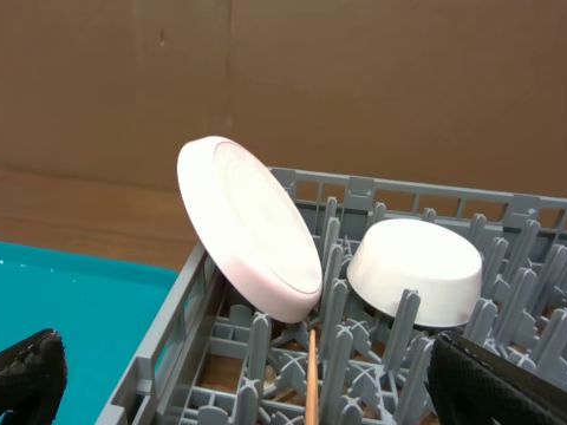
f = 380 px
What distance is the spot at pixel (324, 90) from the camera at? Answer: 560 millimeters
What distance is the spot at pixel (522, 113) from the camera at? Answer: 552 millimeters
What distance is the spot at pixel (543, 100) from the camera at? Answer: 543 millimeters
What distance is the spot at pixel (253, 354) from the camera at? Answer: 249 millimeters
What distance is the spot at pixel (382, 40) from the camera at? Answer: 528 millimeters
